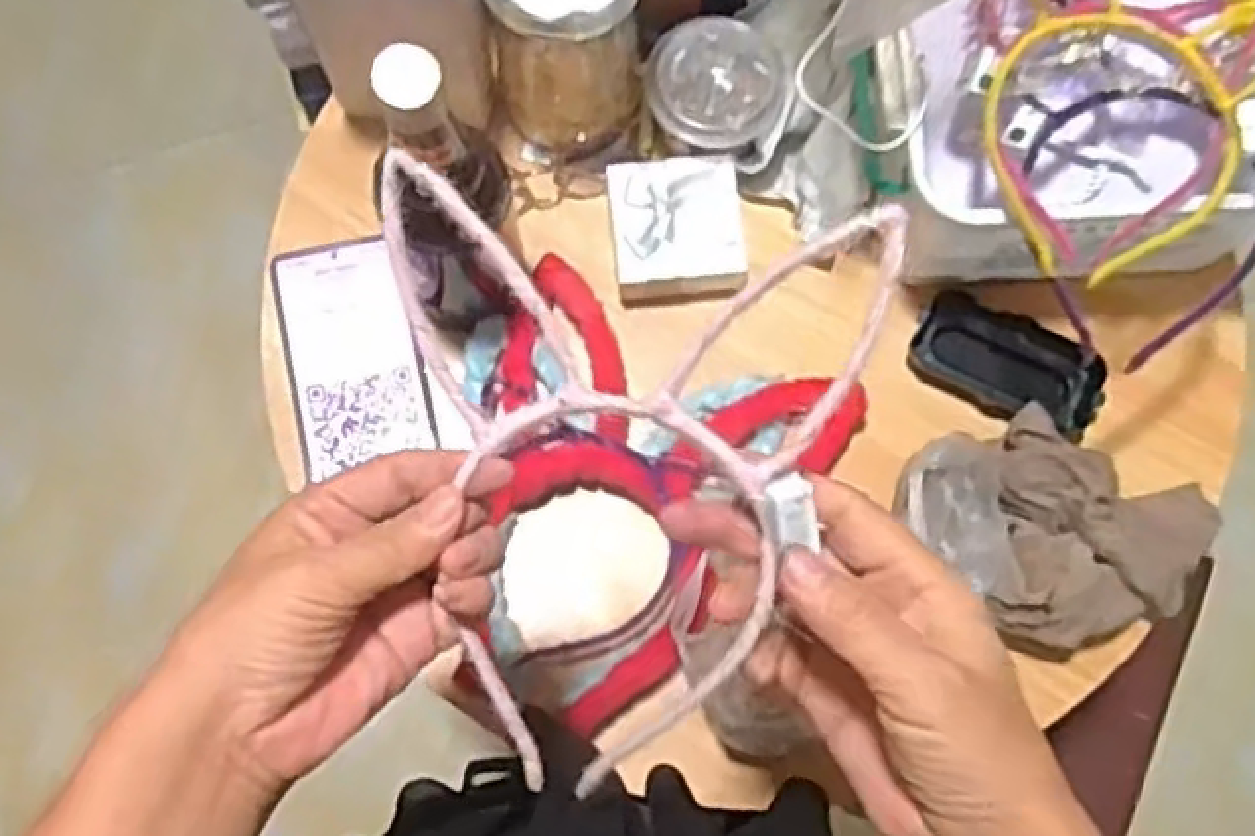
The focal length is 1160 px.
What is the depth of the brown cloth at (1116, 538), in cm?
63.1
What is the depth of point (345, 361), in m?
0.679
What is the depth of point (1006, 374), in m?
0.663
